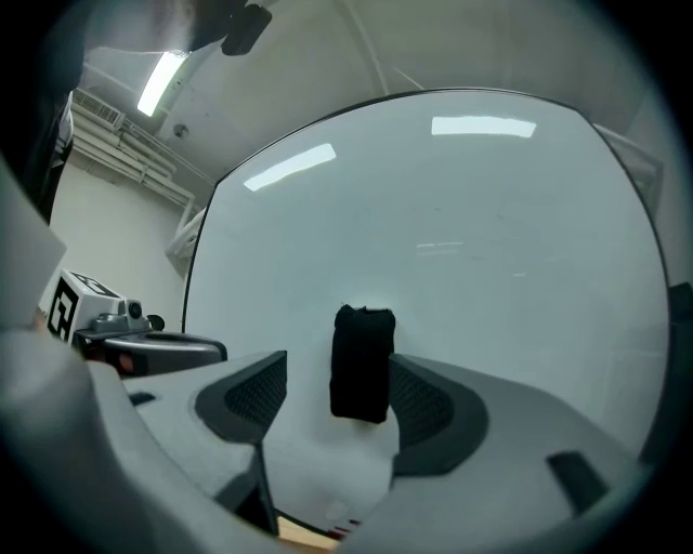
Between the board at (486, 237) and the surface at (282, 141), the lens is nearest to the board at (486, 237).
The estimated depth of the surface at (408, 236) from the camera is 18.4cm.
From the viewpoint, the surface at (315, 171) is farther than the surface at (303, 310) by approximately 6.2cm.
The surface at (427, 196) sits 18.7cm from the camera.
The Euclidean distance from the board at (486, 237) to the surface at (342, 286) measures 18.1cm.
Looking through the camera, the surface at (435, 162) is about 19.3cm away.
